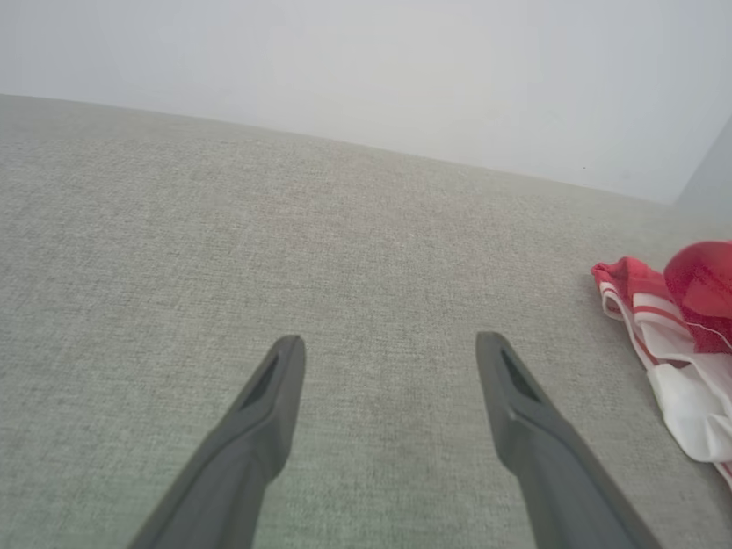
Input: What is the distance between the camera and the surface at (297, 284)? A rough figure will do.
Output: It's roughly 8 inches from the lens.
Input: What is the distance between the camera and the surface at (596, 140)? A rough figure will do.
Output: It's roughly 22 inches from the lens.
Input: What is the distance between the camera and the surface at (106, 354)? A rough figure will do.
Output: It's roughly 7 inches from the lens.
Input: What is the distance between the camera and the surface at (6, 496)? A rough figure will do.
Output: It's roughly 5 inches from the lens.
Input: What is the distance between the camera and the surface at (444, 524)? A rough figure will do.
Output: It's roughly 5 inches from the lens.
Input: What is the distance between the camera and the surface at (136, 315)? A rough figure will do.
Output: It's roughly 7 inches from the lens.
